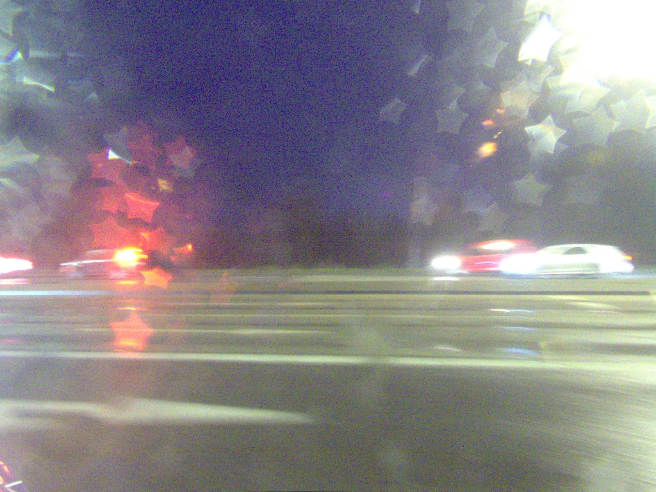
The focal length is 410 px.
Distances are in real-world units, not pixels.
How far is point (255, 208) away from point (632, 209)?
3395 centimetres

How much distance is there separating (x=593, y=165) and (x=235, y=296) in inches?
1458

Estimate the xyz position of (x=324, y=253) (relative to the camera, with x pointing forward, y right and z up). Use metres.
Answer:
(35.20, -0.34, -0.66)

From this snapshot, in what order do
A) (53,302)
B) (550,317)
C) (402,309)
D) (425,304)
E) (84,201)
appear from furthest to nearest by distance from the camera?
(84,201) > (53,302) > (425,304) > (402,309) > (550,317)

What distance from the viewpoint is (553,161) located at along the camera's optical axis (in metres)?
38.1

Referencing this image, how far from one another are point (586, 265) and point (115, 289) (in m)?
18.0

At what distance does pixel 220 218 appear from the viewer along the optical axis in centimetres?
6971

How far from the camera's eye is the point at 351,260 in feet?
114

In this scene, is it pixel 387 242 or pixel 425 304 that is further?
pixel 387 242

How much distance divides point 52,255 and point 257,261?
67.6ft

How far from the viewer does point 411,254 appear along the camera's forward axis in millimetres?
33602

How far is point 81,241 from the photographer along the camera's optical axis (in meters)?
37.3

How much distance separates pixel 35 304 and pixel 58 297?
1.50 meters

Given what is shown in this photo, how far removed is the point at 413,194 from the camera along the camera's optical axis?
28.2 metres

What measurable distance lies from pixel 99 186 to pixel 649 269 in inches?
1665

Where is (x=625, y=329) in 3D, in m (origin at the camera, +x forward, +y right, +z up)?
(6.66, 4.62, -1.27)

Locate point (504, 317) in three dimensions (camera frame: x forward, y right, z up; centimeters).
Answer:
(782, 327, -130)

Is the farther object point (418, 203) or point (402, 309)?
point (418, 203)

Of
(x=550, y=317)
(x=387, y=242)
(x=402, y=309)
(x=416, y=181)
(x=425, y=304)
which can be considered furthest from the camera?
(x=387, y=242)

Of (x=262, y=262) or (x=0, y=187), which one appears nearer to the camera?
(x=262, y=262)

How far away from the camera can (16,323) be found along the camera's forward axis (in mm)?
7809

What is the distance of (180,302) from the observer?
1044 centimetres

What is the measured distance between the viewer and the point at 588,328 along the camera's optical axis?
696 centimetres
